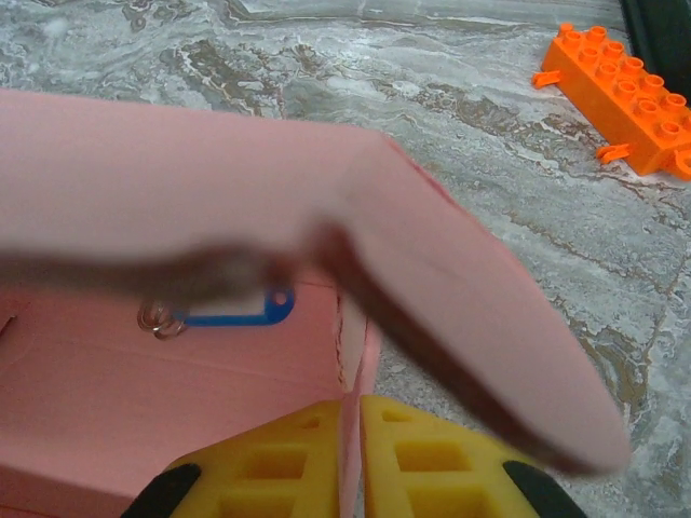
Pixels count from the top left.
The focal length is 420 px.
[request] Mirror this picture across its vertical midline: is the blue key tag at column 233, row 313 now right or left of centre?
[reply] Right.
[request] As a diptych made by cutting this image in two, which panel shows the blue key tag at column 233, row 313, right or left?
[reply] Left.
